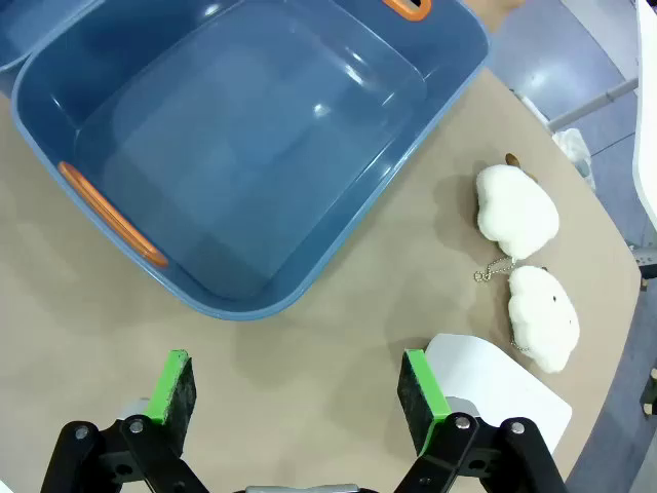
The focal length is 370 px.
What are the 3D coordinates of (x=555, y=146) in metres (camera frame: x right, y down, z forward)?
(0.250, -0.118, 0.345)

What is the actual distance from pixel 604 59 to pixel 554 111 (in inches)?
42.58

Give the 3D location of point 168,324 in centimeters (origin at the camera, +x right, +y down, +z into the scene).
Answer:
(-10.6, 4.6, 22.8)

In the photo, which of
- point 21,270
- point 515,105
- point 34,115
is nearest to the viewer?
point 34,115

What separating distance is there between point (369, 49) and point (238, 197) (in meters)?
0.175

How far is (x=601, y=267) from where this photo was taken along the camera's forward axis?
1.128 feet

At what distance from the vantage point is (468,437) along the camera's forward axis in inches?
3.41

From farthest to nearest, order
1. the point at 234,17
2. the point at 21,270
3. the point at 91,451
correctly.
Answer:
the point at 234,17 → the point at 21,270 → the point at 91,451

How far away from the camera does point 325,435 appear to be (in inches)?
9.62

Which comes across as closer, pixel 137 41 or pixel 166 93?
pixel 137 41

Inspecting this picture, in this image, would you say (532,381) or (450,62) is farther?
(450,62)

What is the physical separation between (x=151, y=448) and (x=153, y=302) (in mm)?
167

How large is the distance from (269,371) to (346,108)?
0.204 meters

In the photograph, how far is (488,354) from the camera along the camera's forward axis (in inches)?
8.22

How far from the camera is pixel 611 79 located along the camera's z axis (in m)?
1.793

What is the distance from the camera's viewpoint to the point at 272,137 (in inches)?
10.16

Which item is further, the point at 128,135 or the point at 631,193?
the point at 631,193

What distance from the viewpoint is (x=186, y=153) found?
241 mm

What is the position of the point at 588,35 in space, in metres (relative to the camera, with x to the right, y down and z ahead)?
(1.809, -1.521, 1.802)

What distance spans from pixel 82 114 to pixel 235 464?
272 mm

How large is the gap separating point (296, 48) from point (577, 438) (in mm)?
481

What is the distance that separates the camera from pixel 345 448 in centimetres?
24.7

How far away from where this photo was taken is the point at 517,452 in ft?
0.259
